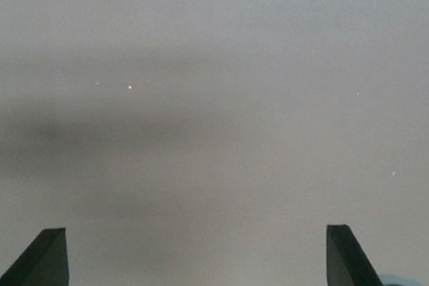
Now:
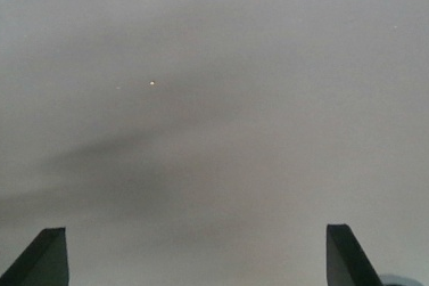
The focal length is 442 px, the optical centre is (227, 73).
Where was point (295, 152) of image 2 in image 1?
[242, 184]
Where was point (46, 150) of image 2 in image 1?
[11, 124]
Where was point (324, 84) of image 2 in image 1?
[283, 129]
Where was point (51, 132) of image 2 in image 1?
[22, 108]
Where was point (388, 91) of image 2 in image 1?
[338, 150]
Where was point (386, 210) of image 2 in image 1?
[311, 261]
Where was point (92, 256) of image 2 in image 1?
[24, 238]
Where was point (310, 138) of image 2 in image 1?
[258, 175]
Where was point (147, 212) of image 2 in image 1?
[89, 207]
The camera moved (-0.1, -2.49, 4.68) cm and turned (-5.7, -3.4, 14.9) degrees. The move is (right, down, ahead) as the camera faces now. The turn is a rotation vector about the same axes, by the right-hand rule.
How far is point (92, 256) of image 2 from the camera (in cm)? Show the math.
Match in image 1: (24, 238)
Lens distortion: small
Without the rotation = (24, 238) rotated by (5.7, 3.4, -14.9) degrees = (102, 227)
Shift in y = 227 - 256 = -29 px
Pixels from centre = 227 - 73 = 154 px
Depth = (focal length * move down - pixels from centre * move ahead) / shift = (442 * (-2.49) - 154 * 4.68) / (-29) = (-1100.58 - 720.72) / (-29) = -1821.3 / (-29) = 62.8 cm
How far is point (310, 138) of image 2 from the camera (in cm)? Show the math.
Match in image 1: (258, 175)
Lens distortion: small
Without the rotation = (258, 175) rotated by (5.7, 3.4, -14.9) degrees = (303, 116)
Shift in y = 116 - 138 = -22 px
Pixels from centre = 116 - 73 = 43 px
Depth = (focal length * move down - pixels from centre * move ahead) / shift = (442 * (-2.49) - 43 * 4.68) / (-22) = (-1100.58 - 201.24) / (-22) = -1301.82 / (-22) = 59.2 cm
